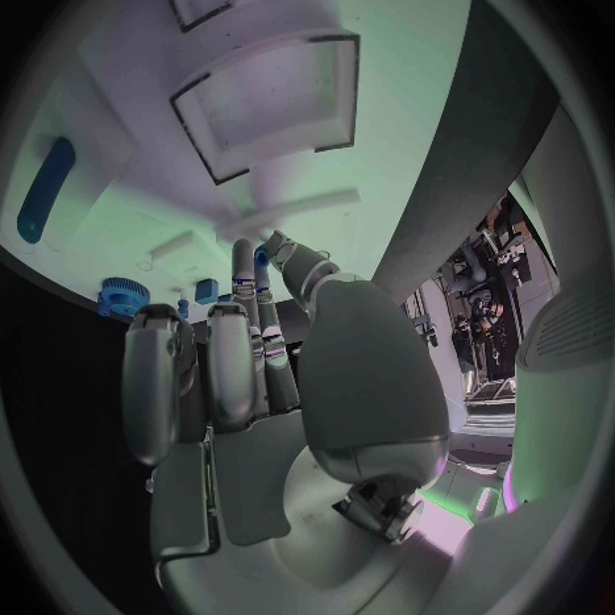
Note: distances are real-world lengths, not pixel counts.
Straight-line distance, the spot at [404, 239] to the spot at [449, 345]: one hundred twenty-three inches.
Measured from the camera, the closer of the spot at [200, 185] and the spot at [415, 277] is the spot at [200, 185].
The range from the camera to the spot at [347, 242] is seven inches.
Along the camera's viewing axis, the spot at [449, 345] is ninety-one inches out.
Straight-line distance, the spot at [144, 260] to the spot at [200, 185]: four inches.
